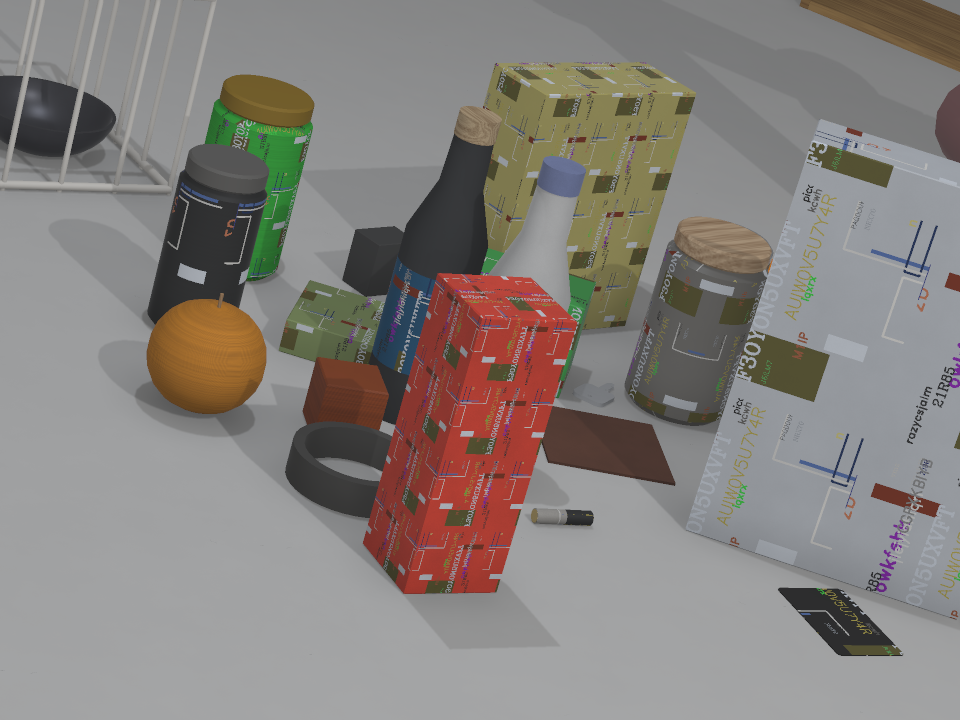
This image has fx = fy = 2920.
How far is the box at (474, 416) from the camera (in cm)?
186.1
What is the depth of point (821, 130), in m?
1.960
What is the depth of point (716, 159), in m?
2.836
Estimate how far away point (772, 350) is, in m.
1.990
